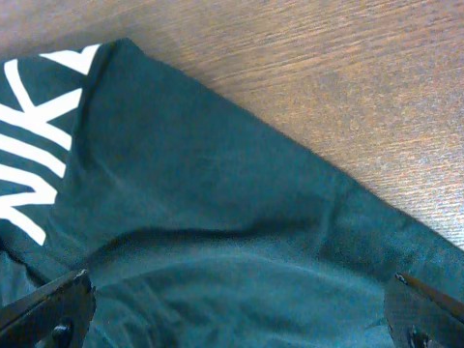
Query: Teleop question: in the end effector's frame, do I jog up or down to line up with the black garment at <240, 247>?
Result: down
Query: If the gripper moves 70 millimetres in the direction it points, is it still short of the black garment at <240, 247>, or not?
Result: yes
